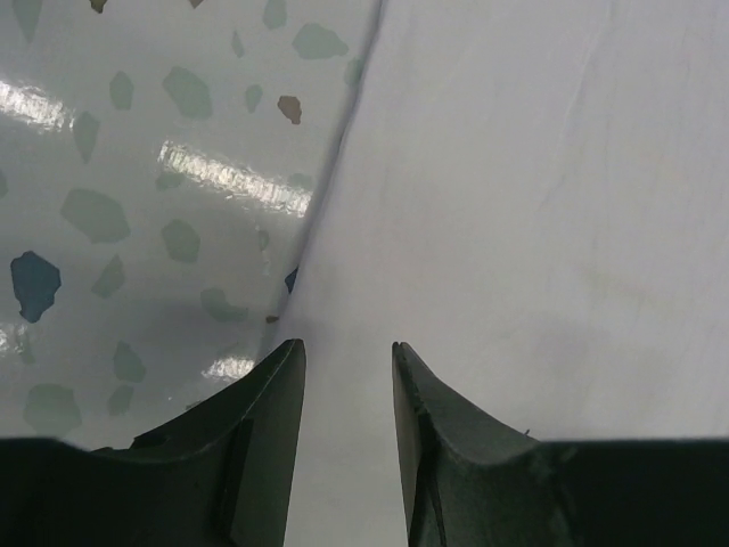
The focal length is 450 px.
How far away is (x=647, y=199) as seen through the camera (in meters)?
0.298

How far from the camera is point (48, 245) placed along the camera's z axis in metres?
0.137

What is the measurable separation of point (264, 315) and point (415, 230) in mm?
78

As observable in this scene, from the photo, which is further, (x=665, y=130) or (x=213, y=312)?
(x=665, y=130)

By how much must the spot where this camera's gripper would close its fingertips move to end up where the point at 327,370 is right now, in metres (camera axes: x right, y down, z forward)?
(-0.011, 0.017, 0.046)

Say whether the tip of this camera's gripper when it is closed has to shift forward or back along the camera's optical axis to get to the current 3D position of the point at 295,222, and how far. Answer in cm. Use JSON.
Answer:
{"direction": "forward", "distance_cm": 2.8}

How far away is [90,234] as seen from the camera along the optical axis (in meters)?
0.142

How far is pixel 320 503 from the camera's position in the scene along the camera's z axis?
0.205m

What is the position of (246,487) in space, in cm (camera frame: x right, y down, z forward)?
(-2.2, 3.6, 7.6)

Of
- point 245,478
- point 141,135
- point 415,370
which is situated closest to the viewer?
point 245,478

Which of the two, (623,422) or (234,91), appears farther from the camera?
(623,422)

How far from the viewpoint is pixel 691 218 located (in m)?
0.332

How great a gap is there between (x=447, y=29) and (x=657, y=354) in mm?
293

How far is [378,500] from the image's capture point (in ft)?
0.731

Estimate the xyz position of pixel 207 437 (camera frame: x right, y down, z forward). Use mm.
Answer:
(-27, 26, 73)

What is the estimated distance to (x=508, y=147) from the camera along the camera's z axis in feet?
0.742

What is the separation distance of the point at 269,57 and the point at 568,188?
0.592ft

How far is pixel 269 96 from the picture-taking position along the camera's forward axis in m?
0.162

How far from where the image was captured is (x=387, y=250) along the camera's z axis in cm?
20.0

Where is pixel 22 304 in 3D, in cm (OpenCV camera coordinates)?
(-10.8, 0.9, 13.6)

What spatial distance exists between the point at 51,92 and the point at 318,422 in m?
0.154

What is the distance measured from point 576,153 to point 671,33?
0.374 feet

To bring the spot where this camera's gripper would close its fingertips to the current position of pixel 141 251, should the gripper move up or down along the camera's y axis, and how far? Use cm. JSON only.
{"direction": "up", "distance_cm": 3.3}

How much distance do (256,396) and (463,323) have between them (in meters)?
0.154

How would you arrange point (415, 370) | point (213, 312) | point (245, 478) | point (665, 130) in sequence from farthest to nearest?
point (665, 130), point (213, 312), point (415, 370), point (245, 478)

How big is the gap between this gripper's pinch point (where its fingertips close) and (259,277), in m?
0.049
